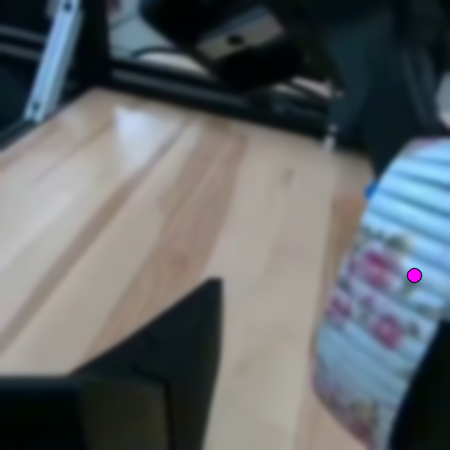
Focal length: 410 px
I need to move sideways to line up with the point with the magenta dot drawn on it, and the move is 0.018 m right.
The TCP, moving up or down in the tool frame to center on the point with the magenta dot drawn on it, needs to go 0.023 m up.
